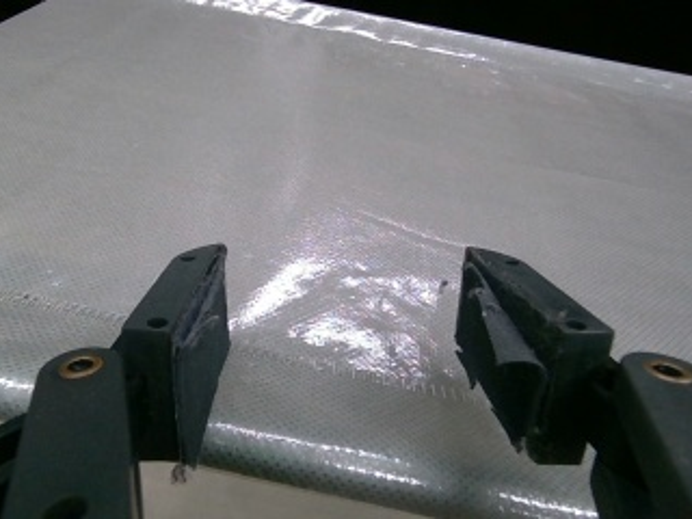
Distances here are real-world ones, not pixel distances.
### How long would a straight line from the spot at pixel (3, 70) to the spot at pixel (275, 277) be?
approximately 20.6 centimeters

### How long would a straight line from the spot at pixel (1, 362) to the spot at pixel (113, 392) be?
approximately 5.9 centimeters

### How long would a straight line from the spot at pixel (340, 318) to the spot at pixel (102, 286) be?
approximately 7.4 centimeters

